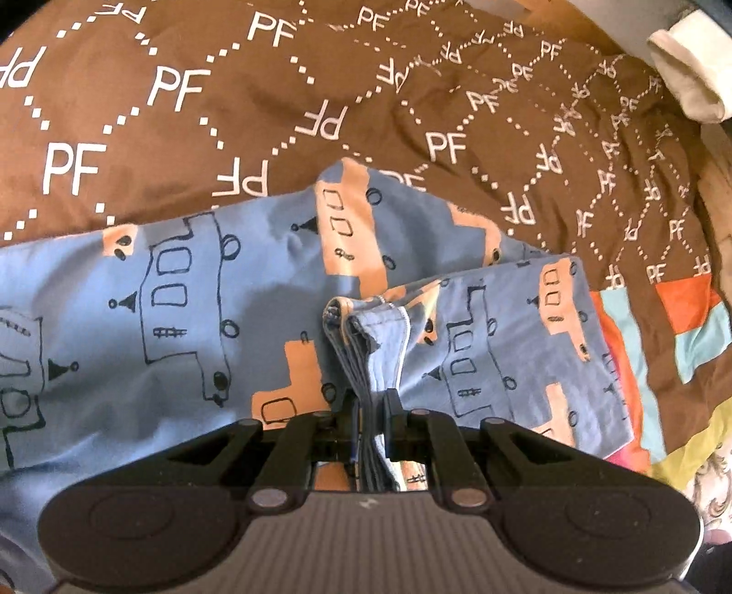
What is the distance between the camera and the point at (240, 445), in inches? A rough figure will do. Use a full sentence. The camera is separated from the point at (240, 445) by 3 in.
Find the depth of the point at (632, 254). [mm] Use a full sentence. The point at (632, 254) lies at roughly 305 mm from the camera.
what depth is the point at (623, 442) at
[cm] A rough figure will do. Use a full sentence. In this image, the depth of the point at (623, 442) is roughly 19 cm.
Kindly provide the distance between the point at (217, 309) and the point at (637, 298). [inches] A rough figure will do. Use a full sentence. The real-world distance between the point at (217, 309) and the point at (637, 298) is approximately 16 in.
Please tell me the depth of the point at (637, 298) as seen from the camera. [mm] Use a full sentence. The depth of the point at (637, 298) is 294 mm.
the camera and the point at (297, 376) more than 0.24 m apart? nope
